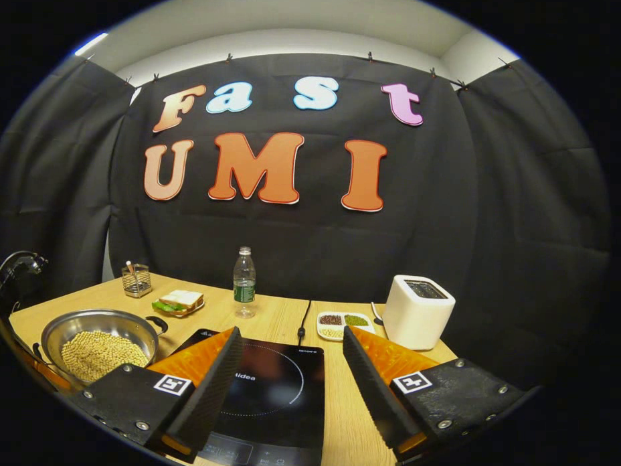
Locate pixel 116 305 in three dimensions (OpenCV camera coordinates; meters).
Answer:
(-0.601, 0.257, 0.427)

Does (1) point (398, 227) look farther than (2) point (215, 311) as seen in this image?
Yes

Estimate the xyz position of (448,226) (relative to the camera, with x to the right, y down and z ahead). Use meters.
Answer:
(0.549, -0.032, 0.729)

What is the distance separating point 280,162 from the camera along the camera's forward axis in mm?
749

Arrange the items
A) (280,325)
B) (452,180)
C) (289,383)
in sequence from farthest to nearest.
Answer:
(452,180), (280,325), (289,383)

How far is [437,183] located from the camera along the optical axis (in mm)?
723

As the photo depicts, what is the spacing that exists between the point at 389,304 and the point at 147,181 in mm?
1127

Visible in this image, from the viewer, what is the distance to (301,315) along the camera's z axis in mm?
595

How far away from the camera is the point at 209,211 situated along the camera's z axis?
2.563 ft

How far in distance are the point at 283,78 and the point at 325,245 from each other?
857 millimetres

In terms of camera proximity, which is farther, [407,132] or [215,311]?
[407,132]

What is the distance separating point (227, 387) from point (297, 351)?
31.3 centimetres

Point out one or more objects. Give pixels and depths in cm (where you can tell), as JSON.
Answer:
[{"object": "clear plastic water bottle", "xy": [243, 281]}, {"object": "flat black induction cooktop", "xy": [270, 394], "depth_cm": 22.7}, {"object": "plate", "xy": [200, 306], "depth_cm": 56.8}, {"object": "white boxy toaster", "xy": [418, 311], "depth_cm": 37.1}, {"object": "plain white ceiling", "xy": [289, 25]}, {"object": "light wooden table", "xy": [276, 319], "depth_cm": 55.7}]

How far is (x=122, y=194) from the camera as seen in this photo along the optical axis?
0.773m

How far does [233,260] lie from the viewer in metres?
0.796

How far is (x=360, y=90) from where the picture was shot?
71.0cm

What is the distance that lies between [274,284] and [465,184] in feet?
3.041

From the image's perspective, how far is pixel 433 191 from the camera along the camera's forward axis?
28.60 inches
